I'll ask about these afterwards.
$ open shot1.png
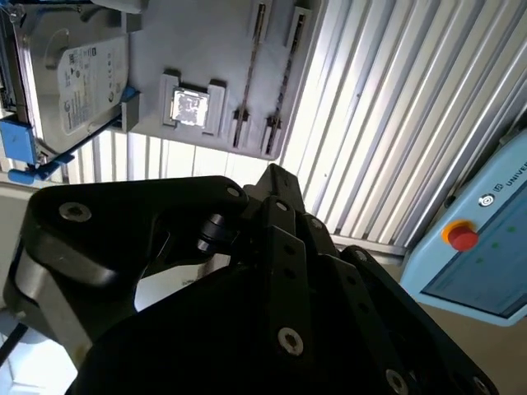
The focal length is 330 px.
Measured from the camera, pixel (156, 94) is 337 mm away.
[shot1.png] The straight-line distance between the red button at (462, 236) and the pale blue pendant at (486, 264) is 91 mm.
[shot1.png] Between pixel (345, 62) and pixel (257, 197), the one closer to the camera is pixel (257, 197).
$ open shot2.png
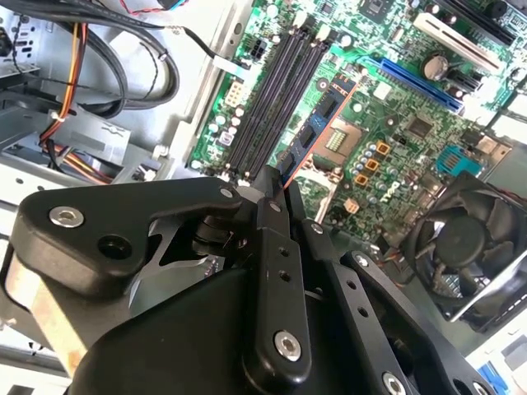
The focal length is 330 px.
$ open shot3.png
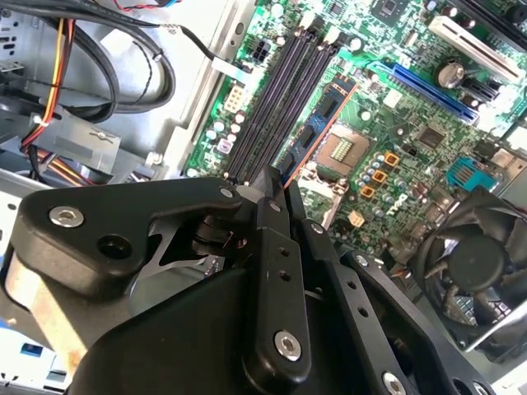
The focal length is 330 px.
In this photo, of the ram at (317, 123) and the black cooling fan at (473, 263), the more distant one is the black cooling fan.
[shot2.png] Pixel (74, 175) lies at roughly 298 mm from the camera.
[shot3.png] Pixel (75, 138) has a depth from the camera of 234 mm.
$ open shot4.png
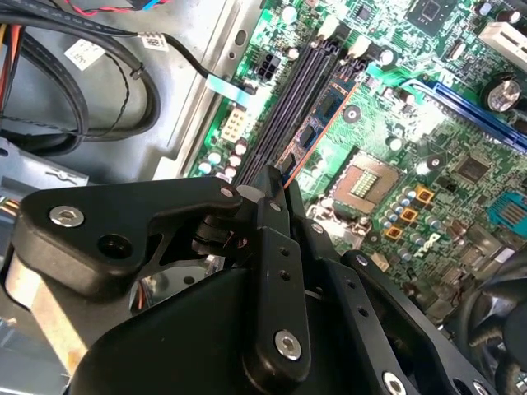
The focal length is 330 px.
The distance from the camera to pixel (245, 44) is 201 mm.
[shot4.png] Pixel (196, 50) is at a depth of 208 mm.
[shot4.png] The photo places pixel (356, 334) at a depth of 72 mm.
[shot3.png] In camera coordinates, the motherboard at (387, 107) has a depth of 278 mm.
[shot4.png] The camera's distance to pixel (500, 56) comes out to 204 mm.
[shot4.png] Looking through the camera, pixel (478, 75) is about 209 mm away.
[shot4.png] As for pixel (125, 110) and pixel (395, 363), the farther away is pixel (125, 110).
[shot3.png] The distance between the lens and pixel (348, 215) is 327 mm.
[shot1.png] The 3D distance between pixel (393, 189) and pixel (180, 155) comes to 263 mm.
